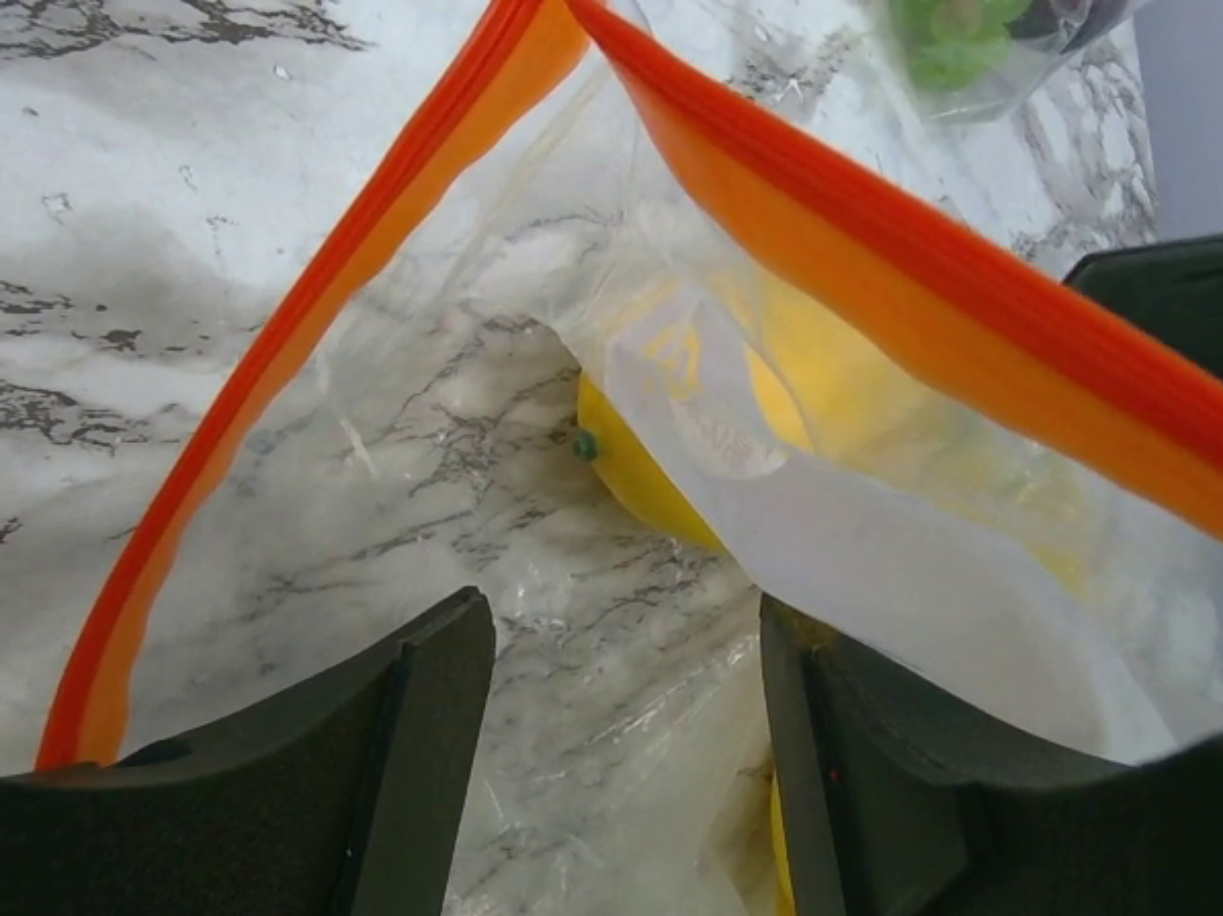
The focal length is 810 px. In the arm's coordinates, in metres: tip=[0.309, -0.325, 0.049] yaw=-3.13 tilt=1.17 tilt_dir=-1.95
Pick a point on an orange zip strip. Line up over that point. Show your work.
Orange zip strip: pixel (93, 677)
Going straight down, the gripper lands at: (518, 605)
Gap right in the image ≈ -0.077 m
Gap up in the image ≈ -0.011 m
Image right, in the arm's axes = (cos(yaw), sin(yaw)) = (cos(-3.13), sin(-3.13)) = (-1.000, -0.012)
Image up, in the arm's axes = (-sin(yaw), cos(yaw)) = (0.012, -1.000)
Move = gap right · image right + gap up · image up = -0.077 · (-1.000, -0.012) + (-0.011) · (0.012, -1.000) = (0.077, 0.012) m
Target = tip + move = (0.309, -0.325) + (0.077, 0.012) = (0.386, -0.313) m
Distance to move = √(0.077² + 0.012²) = 0.078 m
Already lined up (within 0.02 m)? 0.078 ≥ 0.02, so no
